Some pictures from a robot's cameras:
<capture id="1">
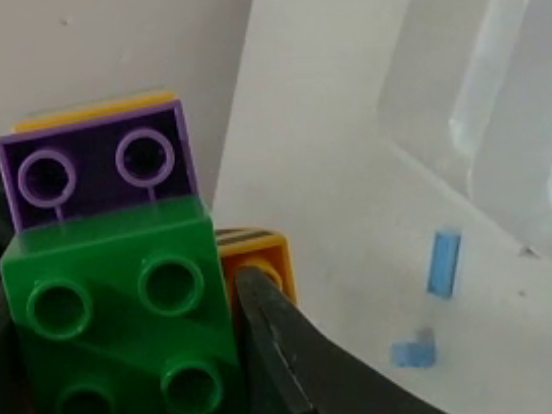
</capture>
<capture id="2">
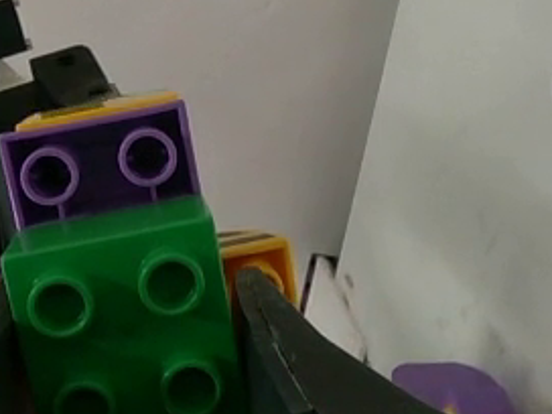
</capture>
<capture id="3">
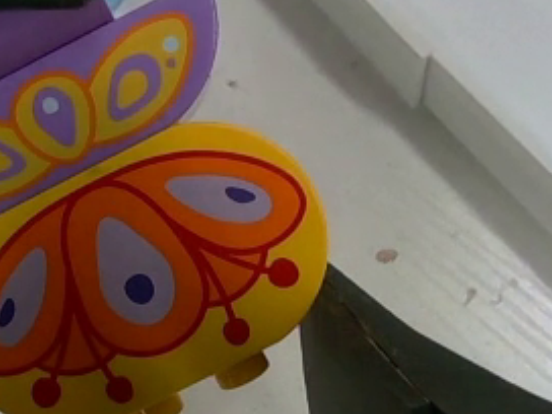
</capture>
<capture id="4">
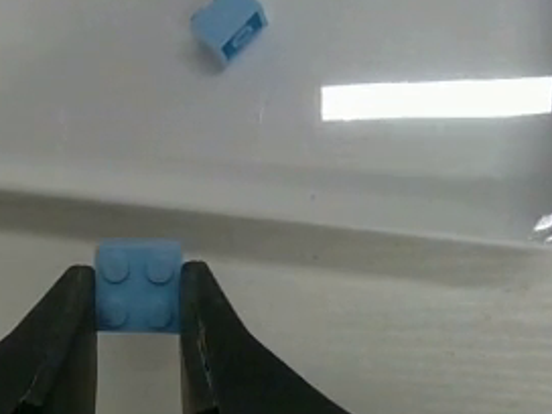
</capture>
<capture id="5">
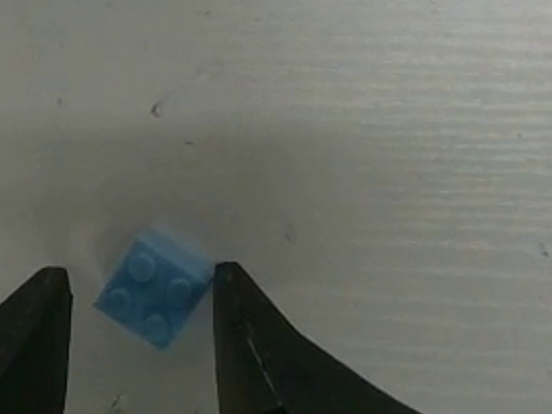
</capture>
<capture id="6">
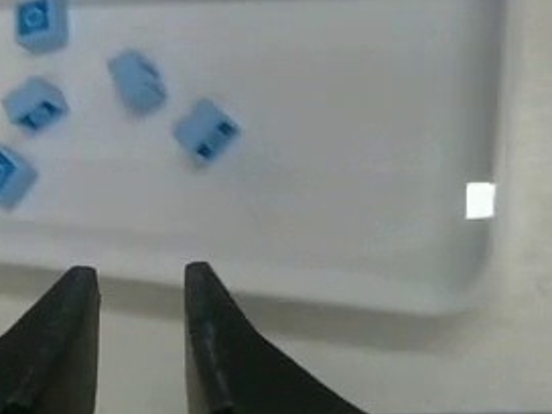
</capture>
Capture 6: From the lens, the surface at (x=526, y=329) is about 22.2 cm away.
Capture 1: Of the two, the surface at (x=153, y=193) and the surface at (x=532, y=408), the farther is the surface at (x=532, y=408).
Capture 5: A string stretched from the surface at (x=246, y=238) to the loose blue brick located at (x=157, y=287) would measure 1.9 cm.
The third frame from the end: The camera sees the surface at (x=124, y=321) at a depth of 13.9 cm.
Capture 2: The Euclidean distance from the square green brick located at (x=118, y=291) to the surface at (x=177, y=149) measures 2.8 cm.
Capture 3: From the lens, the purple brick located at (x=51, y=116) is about 11.9 cm away.
